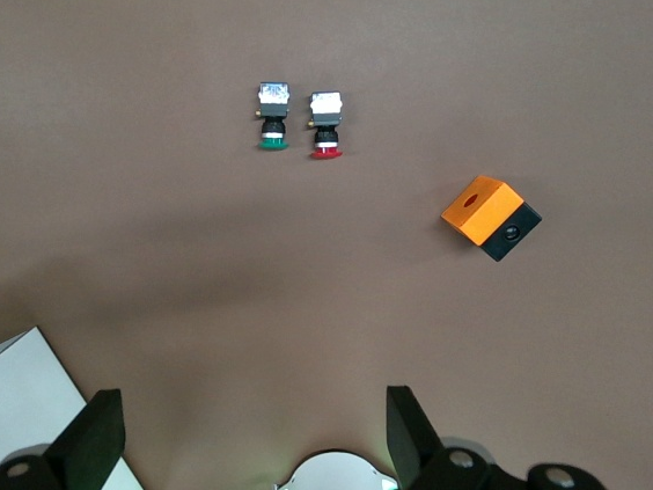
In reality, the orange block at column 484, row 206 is 7.2 centimeters wide.
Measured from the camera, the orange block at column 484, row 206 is 51.0 centimeters away.
